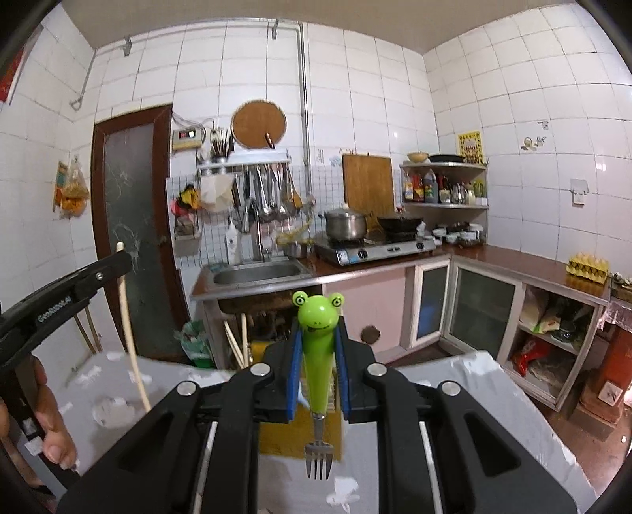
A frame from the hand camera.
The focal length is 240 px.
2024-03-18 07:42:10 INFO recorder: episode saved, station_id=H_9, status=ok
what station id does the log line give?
the station id is H_9.
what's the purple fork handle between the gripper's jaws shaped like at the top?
the handle is actually green, and its top is shaped like a frog's head.
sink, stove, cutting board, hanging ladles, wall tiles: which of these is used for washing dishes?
sink
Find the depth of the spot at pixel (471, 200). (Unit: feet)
5.1 ft, roughly.
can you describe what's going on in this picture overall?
a gripper is holding a fork with a novelty handle over a pale, worn surface in a white-tiled kitchen. behind it there's a counter with a sink and a stove, plus utensils hanging on the wall. shelves and glass-front cabinets fill the right side, and a door with a dark frame is on the left.
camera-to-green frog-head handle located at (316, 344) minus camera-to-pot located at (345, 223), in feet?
That's about -4.0 ft.
